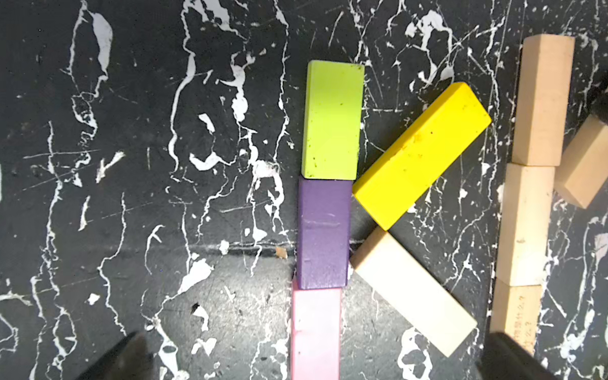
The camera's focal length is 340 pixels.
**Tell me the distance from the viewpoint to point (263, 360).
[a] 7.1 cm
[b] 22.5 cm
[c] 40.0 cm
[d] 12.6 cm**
[b]

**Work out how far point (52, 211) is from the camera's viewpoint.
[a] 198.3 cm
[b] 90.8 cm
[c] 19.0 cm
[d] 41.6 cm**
[c]

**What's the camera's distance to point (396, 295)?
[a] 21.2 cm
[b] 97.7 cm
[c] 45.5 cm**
[a]

